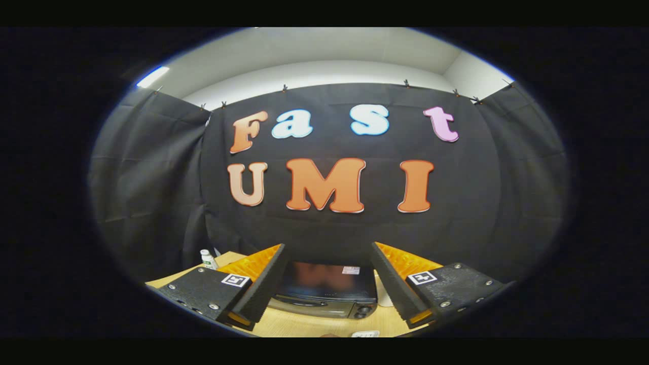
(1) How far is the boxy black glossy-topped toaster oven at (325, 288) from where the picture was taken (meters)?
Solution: Looks like 0.430 m.
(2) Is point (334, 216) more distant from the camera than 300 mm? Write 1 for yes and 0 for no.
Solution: 1
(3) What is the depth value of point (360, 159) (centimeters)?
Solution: Close to 71.1 cm.
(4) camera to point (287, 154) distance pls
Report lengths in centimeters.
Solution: About 78.5 cm.
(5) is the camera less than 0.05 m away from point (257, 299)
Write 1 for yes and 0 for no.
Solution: 0
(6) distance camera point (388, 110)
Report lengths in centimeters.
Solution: About 68.5 cm.
